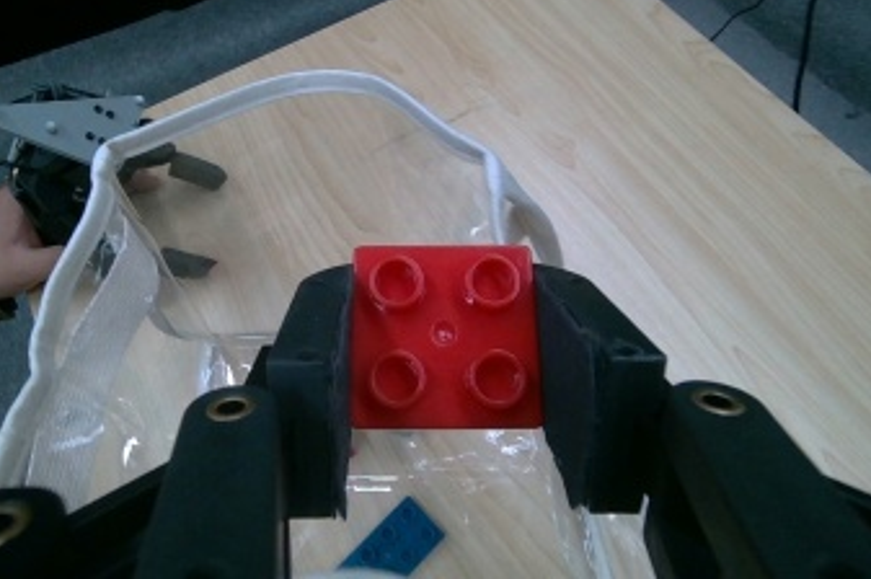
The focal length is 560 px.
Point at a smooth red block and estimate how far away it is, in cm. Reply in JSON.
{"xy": [443, 329], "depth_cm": 9.9}
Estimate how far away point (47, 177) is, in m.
0.34
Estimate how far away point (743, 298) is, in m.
0.38
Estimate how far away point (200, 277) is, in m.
0.42
